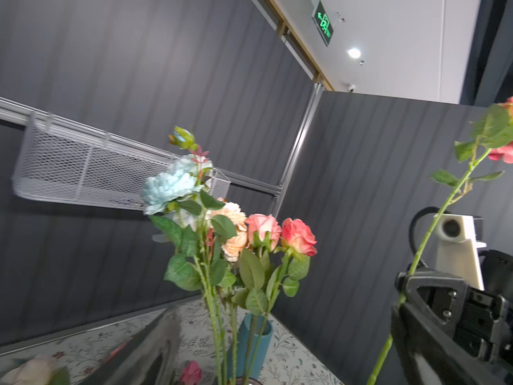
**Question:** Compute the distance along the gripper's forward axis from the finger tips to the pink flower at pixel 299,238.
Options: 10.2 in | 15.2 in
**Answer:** 10.2 in

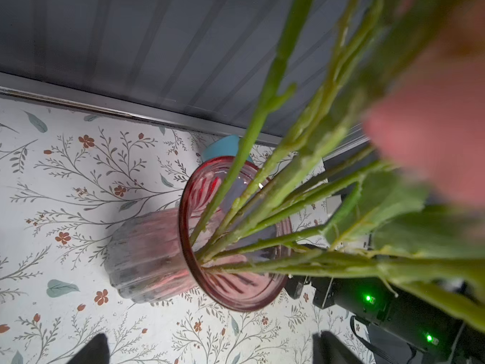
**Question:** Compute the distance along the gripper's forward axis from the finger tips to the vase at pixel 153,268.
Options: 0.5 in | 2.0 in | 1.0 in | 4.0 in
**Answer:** 4.0 in

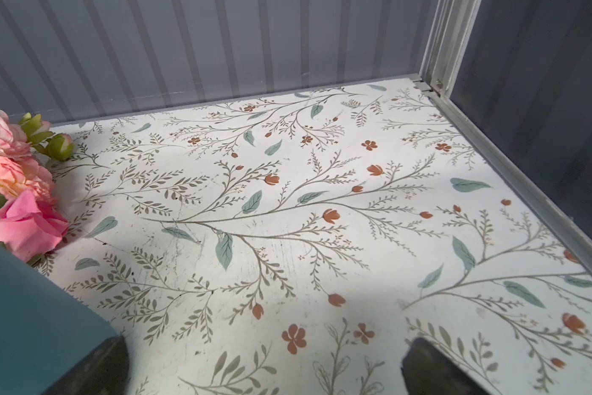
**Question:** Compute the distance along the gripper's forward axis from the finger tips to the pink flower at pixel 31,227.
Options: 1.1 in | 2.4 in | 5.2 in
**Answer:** 5.2 in

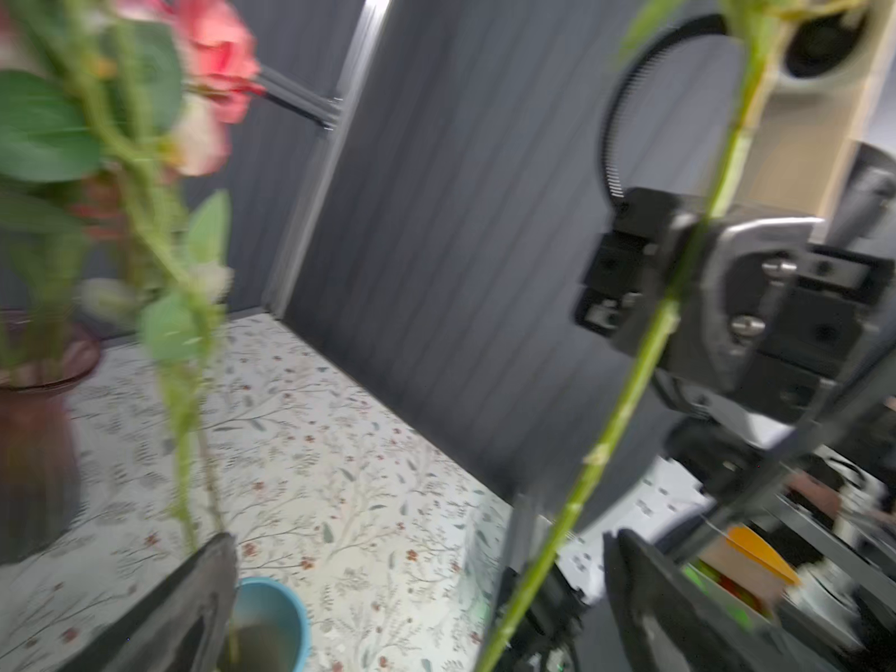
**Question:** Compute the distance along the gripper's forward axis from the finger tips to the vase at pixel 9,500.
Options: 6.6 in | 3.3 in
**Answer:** 6.6 in

